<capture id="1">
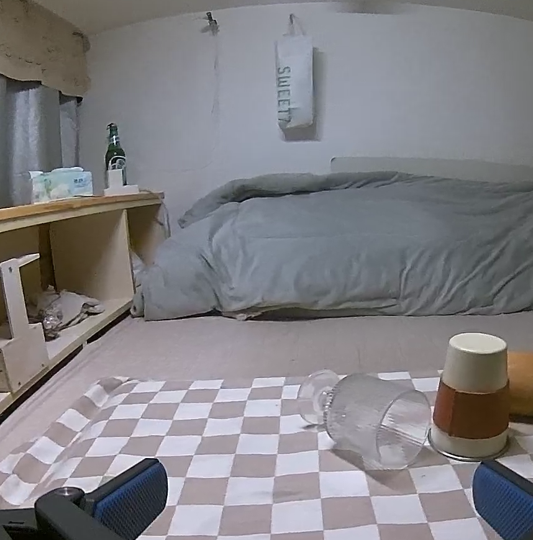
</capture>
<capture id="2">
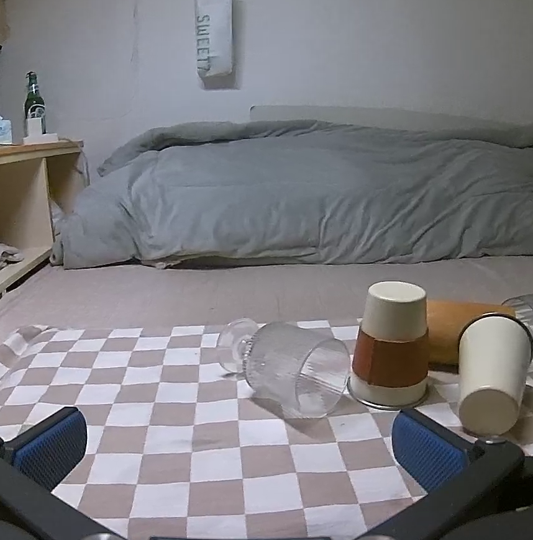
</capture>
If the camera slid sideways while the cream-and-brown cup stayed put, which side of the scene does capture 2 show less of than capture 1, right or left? left
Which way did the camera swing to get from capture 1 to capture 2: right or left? right
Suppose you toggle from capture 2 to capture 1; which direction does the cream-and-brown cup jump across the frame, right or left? right
